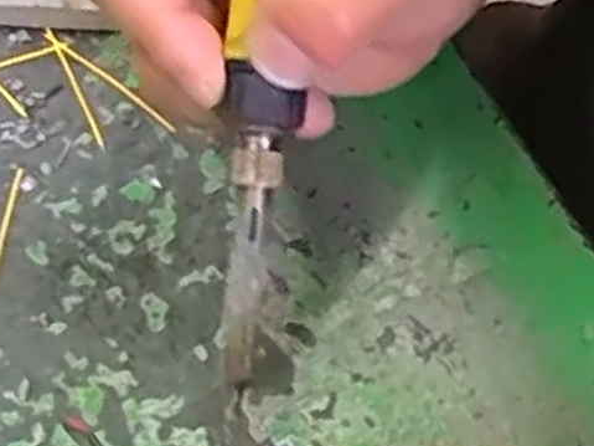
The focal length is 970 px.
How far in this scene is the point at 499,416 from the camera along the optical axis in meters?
0.237

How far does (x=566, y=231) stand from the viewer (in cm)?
26.4

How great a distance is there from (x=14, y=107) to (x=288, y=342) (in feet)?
0.353

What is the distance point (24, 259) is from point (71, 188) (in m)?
0.025

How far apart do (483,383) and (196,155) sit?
0.319 feet

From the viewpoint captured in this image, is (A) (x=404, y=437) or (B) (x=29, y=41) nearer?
(A) (x=404, y=437)

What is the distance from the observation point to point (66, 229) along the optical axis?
0.848 ft

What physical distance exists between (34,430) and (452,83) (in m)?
0.149

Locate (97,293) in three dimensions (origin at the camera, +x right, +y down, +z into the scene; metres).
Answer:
(-0.051, 0.018, 0.250)

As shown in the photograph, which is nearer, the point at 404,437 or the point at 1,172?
the point at 404,437

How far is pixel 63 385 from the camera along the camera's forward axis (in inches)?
9.35

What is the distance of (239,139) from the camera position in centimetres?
21.4

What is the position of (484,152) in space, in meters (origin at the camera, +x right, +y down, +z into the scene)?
(0.052, -0.020, 0.275)

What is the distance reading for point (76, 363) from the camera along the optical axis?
0.789ft

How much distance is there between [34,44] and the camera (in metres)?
0.290

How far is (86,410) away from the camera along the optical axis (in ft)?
0.770

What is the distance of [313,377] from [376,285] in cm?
3.0

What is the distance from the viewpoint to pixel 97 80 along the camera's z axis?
28.4cm

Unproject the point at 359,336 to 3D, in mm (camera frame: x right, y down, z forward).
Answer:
(15, 28, 246)

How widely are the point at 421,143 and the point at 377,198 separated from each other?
22 millimetres

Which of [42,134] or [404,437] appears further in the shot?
[42,134]
